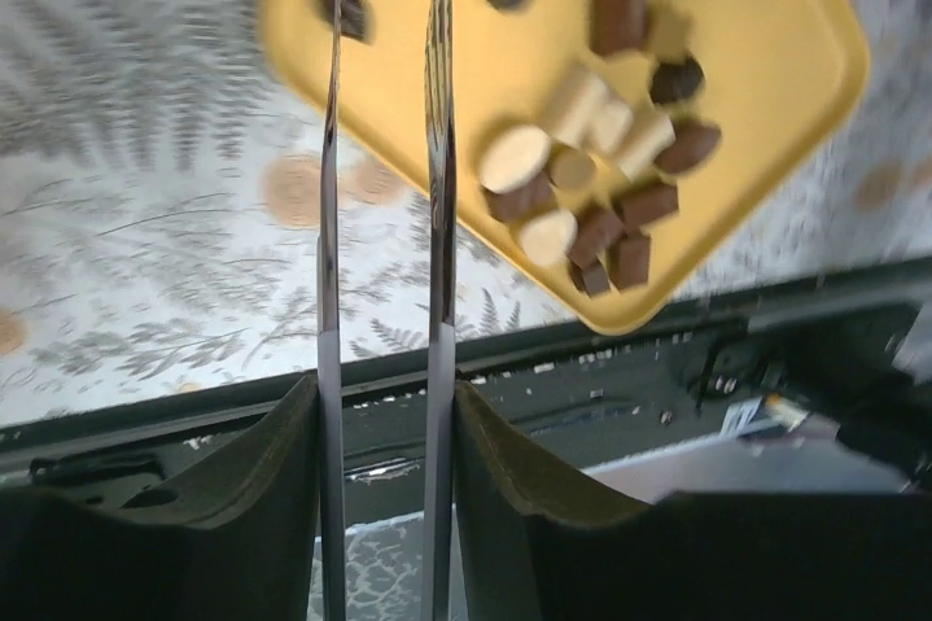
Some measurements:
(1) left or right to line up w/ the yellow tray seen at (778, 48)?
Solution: From what I can see, right.
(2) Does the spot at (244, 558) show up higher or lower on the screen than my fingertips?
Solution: In the image, the spot at (244, 558) appears lower than the fingertips.
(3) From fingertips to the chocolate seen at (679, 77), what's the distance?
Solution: About 25.4cm.
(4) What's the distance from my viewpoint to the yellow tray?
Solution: The depth is 31.4cm.
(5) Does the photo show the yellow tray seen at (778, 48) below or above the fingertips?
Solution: The yellow tray seen at (778, 48) appears above the fingertips in the photo.
